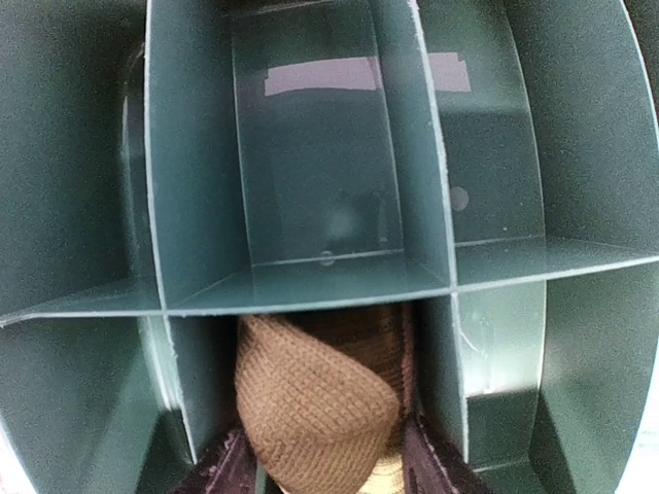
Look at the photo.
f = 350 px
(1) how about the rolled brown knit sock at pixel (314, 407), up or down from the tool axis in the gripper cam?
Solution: up
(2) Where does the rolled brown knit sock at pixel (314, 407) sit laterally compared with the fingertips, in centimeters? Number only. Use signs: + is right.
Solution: -0.4
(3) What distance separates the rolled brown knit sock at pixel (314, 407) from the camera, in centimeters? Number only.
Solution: 7.4
